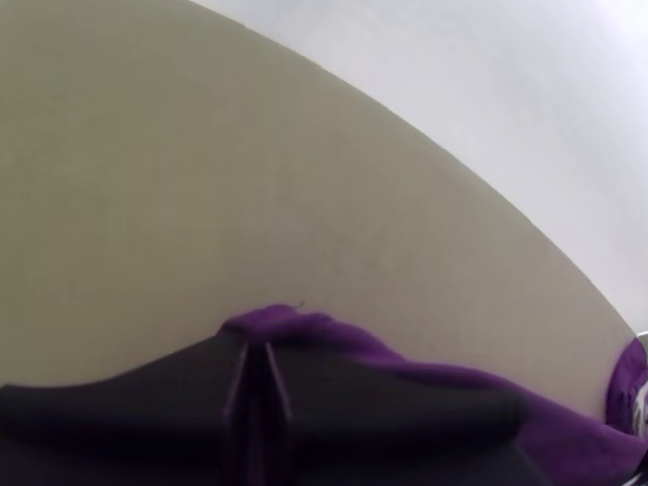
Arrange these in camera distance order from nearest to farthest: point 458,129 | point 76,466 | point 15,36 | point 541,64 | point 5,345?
point 76,466
point 5,345
point 15,36
point 541,64
point 458,129

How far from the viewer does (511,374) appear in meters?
0.32

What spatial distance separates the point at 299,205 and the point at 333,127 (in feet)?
0.25

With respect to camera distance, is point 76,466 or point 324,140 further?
point 324,140

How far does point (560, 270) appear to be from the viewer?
428 millimetres

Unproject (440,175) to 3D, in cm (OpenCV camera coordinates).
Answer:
(10.8, -5.9, 33.7)

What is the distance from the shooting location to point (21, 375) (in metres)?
0.14

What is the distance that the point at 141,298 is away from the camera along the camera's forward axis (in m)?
0.18

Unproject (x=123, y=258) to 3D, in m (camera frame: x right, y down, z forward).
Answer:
(-0.104, 0.009, 0.181)

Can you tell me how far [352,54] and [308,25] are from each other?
0.06 m

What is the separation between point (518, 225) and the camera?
392 millimetres

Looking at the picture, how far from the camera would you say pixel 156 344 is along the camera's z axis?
17.8 centimetres

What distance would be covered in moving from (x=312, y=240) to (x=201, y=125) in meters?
0.10

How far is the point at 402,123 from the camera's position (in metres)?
0.33

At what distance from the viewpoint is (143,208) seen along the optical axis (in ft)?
0.64

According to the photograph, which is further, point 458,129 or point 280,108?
point 458,129

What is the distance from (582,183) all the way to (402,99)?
1.033 ft

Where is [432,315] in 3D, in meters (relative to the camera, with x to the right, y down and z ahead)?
(0.084, 0.054, 0.282)

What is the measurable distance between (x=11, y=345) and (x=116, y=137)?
0.435 feet

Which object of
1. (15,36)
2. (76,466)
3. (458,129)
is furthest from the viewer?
(458,129)

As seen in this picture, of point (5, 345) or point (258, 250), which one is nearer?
point (5, 345)

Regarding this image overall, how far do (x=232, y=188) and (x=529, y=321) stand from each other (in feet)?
1.05

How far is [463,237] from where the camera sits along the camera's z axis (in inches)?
12.93
